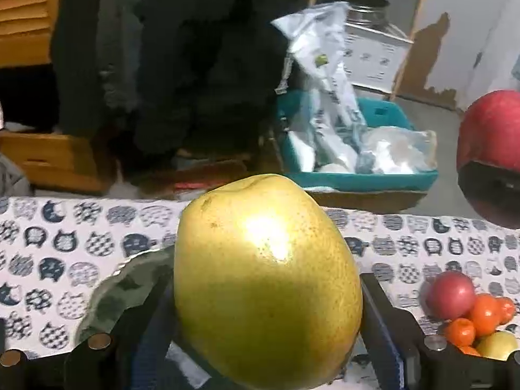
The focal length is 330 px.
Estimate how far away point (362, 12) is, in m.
0.778
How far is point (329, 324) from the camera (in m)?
0.083
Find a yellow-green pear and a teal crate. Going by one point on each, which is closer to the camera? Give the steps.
Yellow-green pear: pixel (266, 280), depth ≈ 8.0 cm
Teal crate: pixel (378, 112), depth ≈ 81.3 cm
Depths: 8.0 < 81.3
Closer to the camera: yellow-green pear
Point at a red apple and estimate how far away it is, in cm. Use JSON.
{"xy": [449, 297], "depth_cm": 36.9}
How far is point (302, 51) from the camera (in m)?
0.521
